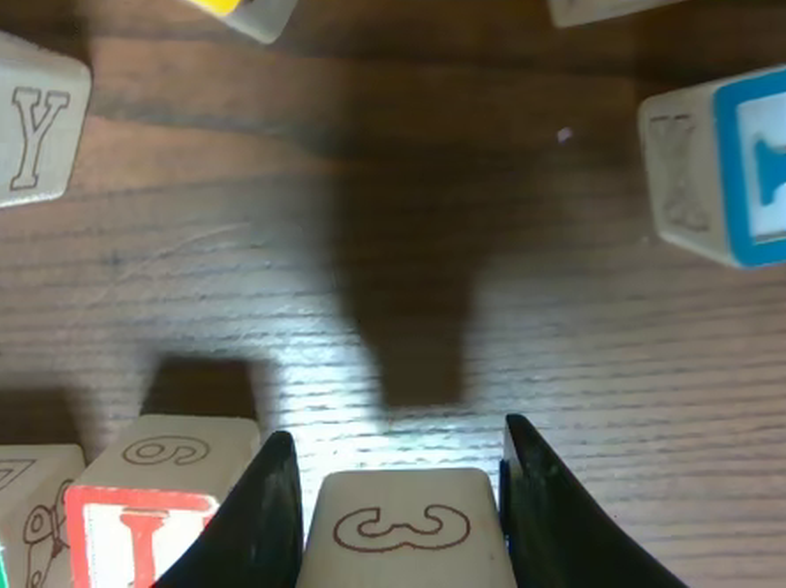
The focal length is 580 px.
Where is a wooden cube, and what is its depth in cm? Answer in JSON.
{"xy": [403, 527], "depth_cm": 8.5}
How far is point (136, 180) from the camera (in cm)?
12.6
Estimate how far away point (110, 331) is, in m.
0.133
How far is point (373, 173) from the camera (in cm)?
12.2
